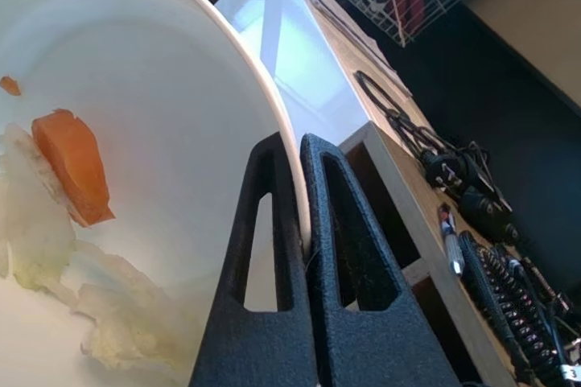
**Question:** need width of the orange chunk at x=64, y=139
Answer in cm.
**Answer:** 1.4

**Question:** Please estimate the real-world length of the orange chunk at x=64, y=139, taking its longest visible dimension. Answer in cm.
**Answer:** 3.6

